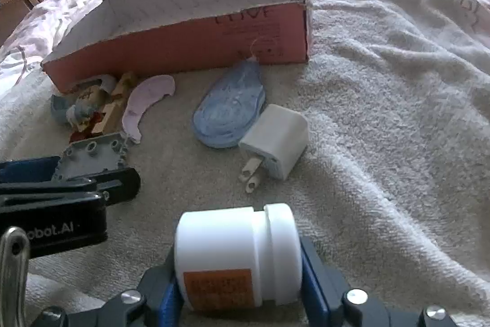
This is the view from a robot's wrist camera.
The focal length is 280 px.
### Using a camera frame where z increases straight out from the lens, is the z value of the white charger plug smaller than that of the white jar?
no

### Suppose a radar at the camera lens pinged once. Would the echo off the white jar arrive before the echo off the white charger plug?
yes

